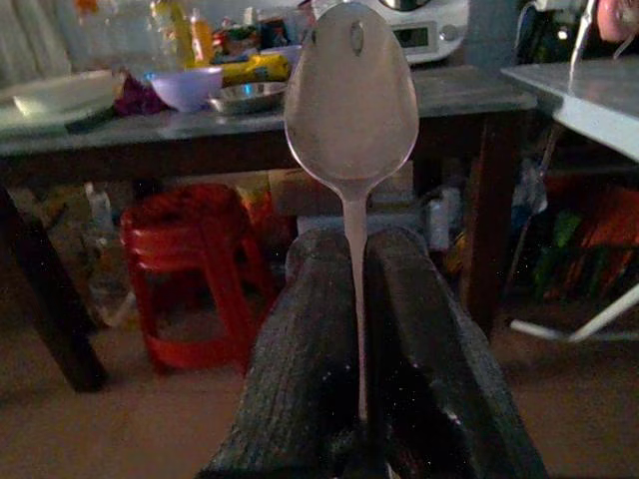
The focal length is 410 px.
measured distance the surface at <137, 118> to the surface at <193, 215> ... 0.252m
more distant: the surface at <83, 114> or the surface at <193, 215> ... the surface at <193, 215>
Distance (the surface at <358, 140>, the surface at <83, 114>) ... 0.786m
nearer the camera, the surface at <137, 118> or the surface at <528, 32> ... the surface at <137, 118>
